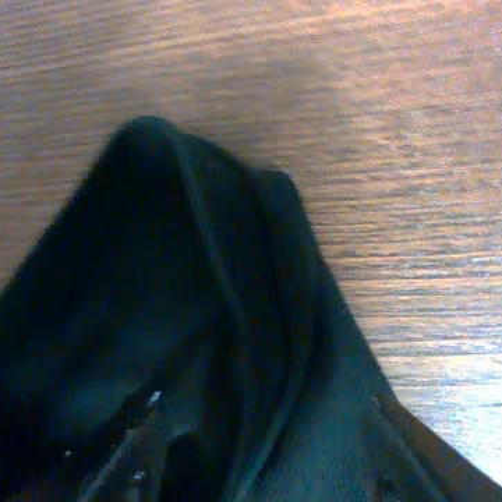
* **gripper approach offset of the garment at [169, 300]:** 1.9 inches
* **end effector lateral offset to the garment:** 1.1 inches to the left
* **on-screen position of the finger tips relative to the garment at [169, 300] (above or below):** below
